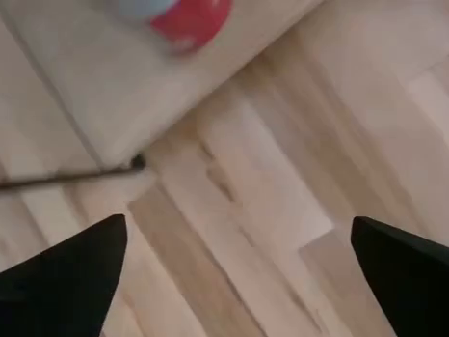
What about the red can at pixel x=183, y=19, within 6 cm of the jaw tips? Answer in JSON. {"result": false}
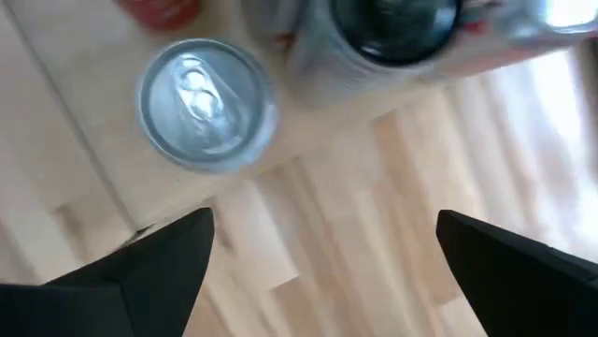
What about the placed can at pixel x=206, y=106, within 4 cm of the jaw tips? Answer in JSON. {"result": false}
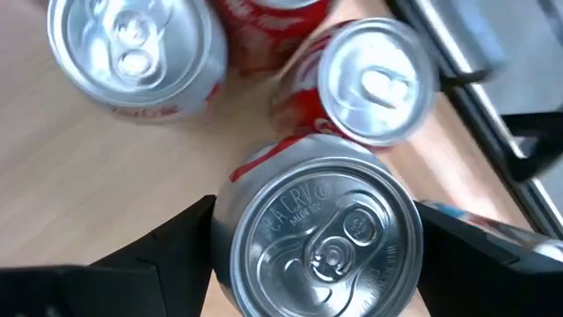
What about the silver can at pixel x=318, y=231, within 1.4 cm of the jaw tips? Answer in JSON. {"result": false}
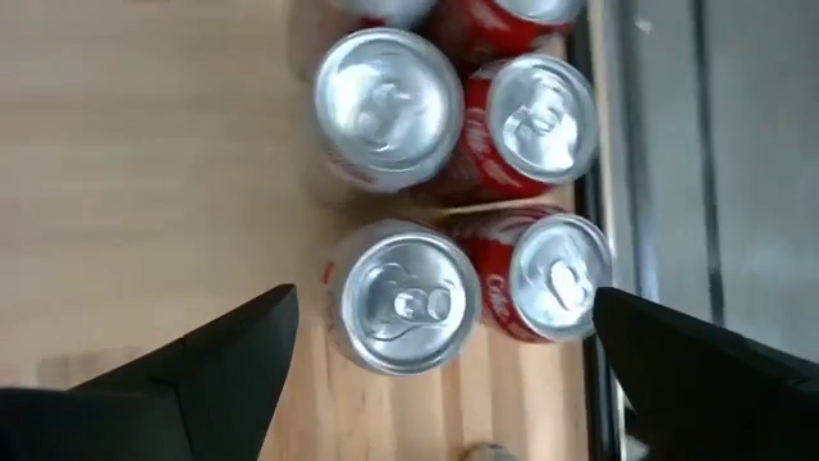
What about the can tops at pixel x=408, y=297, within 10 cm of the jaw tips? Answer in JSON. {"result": true}
